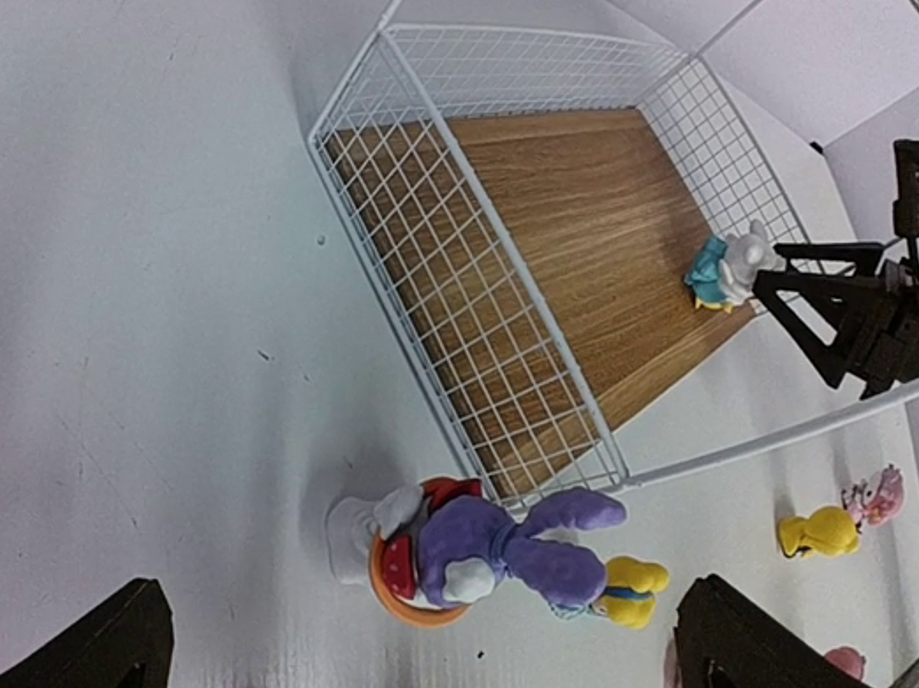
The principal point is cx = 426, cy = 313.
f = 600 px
Q: With x right, y up, z backward as the camera axes, give the position of the yellow toy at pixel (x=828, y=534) relative to the gripper's fingertips in centimetres.
A: (27.6, -9.9, -23.6)
Q: How far is the purple long-eared bunny from the closed-fingertip point along each camera axis (x right, y up, z backward)? Report x, y, z in centimetres, measured from the fingertips.
A: (1.3, -1.0, -7.6)
